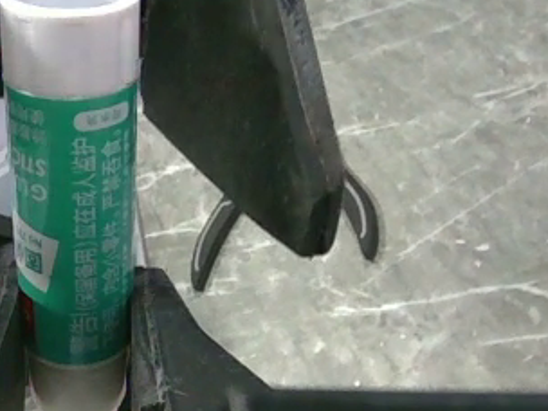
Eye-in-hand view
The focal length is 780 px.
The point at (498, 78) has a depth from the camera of 51.6 centimetres.
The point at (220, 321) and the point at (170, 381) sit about 43.9 centimetres from each other.
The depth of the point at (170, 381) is 8.9 centimetres.
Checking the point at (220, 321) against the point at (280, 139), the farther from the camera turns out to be the point at (220, 321).
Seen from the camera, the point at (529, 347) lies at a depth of 42.4 centimetres.
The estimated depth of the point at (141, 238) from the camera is 59.7 centimetres.
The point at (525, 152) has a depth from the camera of 48.0 centimetres.
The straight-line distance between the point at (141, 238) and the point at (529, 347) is 28.9 centimetres.
